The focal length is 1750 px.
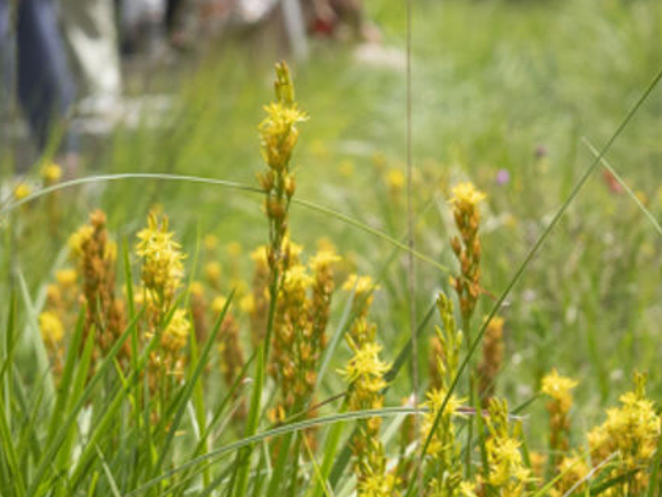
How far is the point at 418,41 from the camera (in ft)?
31.9

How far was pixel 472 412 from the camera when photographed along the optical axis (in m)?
1.28

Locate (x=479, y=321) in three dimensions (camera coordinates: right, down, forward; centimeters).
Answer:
(21, 10, 250)

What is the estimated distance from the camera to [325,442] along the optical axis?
1505 millimetres

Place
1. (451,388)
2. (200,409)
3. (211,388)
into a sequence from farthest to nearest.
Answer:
(211,388) → (200,409) → (451,388)

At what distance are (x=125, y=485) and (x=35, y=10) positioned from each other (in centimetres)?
317

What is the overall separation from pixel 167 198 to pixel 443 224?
100 cm

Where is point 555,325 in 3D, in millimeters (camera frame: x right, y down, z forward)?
(371, 129, 2971)

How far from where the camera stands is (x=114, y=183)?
3.25 m

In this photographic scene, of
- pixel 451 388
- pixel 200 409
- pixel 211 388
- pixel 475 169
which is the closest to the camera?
pixel 451 388

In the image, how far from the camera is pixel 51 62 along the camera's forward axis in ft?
14.6

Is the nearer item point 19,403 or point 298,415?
point 298,415

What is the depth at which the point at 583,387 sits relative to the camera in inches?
111

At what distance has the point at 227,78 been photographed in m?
5.88

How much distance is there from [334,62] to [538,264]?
426 cm

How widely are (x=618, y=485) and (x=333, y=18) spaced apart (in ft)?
21.4

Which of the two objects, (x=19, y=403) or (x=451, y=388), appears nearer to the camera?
(x=451, y=388)

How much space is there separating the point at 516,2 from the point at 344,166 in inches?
325

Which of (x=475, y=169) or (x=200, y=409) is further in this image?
(x=475, y=169)

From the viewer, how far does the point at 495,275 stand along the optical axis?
3.00 metres

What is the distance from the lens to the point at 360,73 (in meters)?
7.61

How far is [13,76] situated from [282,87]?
2229 mm

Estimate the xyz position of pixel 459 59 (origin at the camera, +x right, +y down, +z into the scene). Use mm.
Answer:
(643, -955, 8960)
